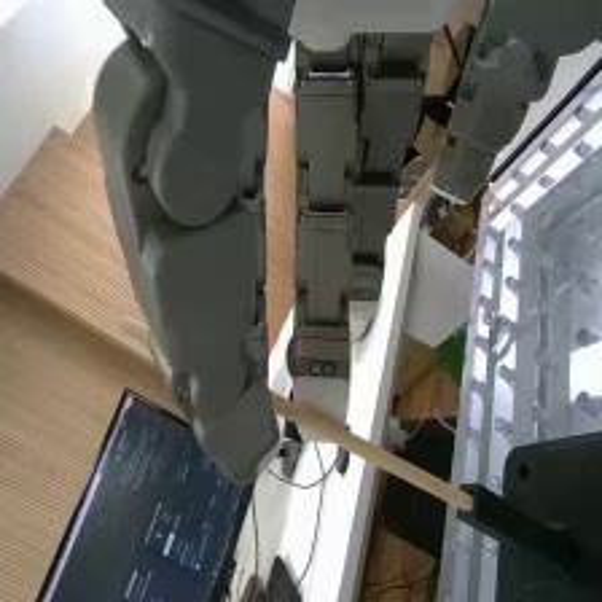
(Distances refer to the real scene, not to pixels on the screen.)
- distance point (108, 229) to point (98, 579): 2.02 m
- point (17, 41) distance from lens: 1.95 m
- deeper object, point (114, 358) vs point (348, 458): Point (114, 358)
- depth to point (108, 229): 2.38 m
